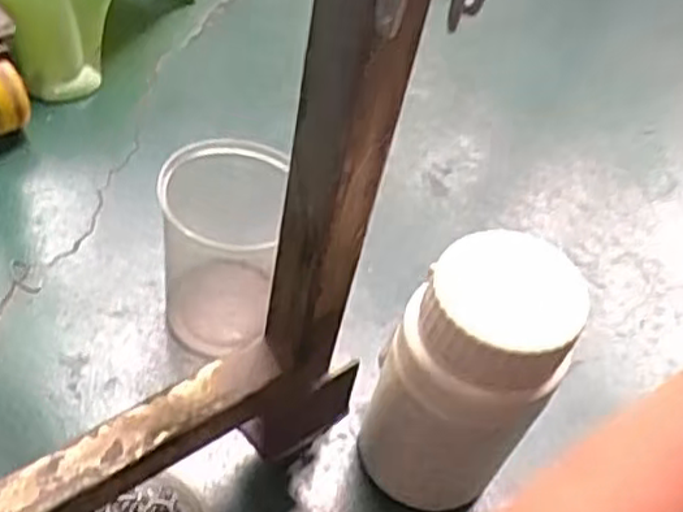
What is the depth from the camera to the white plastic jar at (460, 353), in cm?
53.9
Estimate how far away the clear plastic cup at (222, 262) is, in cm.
63.5
